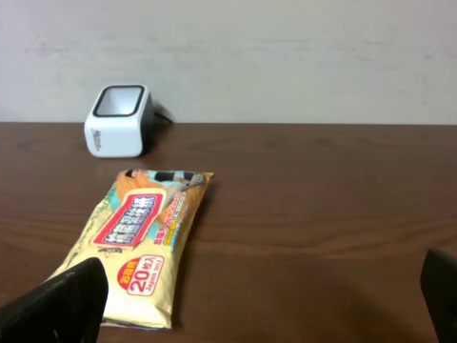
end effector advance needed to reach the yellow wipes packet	166 millimetres
